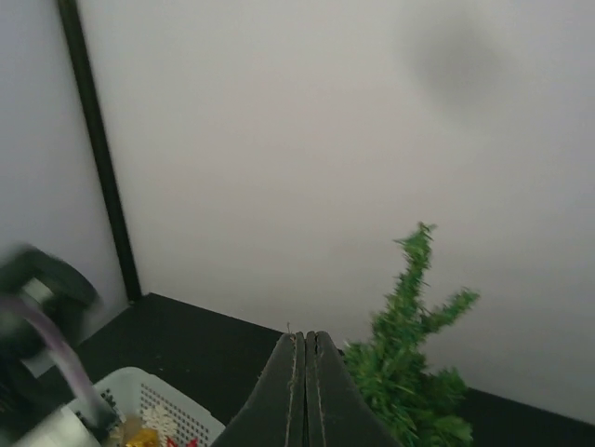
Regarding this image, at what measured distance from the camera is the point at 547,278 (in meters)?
0.587

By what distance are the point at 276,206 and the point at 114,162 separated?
43.4cm

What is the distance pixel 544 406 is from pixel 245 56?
84.8cm

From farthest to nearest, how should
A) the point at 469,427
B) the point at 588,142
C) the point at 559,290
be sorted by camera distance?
the point at 559,290
the point at 588,142
the point at 469,427

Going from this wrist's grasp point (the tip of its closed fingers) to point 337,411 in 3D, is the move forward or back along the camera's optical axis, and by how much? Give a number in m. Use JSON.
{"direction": "back", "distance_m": 0.039}

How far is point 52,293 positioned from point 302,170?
0.490 m

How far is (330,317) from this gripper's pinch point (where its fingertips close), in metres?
0.727

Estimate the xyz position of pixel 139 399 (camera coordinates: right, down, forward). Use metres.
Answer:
(-0.272, 0.308, 0.638)

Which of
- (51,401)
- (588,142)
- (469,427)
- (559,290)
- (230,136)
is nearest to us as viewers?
(51,401)

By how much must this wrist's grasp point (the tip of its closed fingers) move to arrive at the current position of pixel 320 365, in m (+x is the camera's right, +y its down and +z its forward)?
(0.002, -0.005, -0.023)

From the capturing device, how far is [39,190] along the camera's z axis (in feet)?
2.463

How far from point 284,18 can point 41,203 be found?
617mm

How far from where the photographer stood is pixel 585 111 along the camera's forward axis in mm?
482

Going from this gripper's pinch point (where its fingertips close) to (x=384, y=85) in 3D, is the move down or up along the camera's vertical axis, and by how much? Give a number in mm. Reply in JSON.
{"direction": "up", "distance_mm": 251}

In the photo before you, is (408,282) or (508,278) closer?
(408,282)

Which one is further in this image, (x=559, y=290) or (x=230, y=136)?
(x=230, y=136)

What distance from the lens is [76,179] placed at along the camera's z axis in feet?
2.711

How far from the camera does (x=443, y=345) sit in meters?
0.714

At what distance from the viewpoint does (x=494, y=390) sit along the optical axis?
2.327 feet

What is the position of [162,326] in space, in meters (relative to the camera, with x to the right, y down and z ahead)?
(-0.328, 0.253, 0.902)

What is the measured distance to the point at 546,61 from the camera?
1.568 feet

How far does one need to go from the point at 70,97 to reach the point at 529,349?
1048mm

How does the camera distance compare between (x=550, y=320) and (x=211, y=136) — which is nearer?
(x=550, y=320)

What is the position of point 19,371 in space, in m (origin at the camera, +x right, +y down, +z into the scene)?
(-0.202, 0.108, 0.265)

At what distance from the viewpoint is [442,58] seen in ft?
1.714

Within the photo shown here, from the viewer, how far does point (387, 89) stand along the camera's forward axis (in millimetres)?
569

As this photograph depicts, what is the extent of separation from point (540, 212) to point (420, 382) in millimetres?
360
